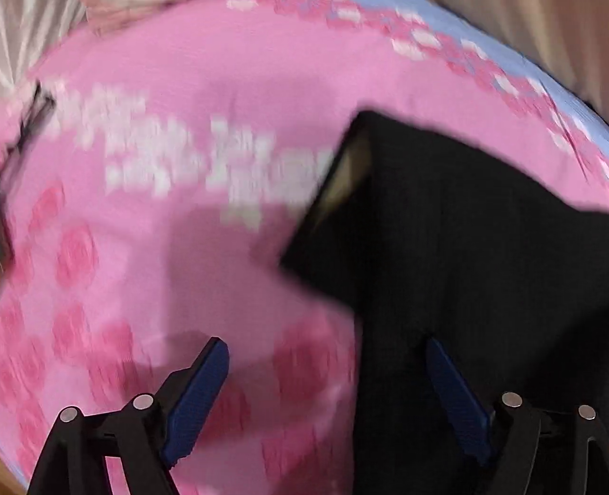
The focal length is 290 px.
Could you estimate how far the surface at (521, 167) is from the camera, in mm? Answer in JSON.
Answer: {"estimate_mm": 186}
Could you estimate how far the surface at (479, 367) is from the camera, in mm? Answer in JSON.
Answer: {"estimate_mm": 106}
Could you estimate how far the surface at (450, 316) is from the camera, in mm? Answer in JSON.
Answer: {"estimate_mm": 112}
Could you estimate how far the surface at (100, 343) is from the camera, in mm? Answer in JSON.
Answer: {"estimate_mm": 114}
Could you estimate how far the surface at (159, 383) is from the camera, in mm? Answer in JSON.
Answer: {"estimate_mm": 111}
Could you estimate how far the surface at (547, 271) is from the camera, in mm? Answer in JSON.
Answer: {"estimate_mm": 117}
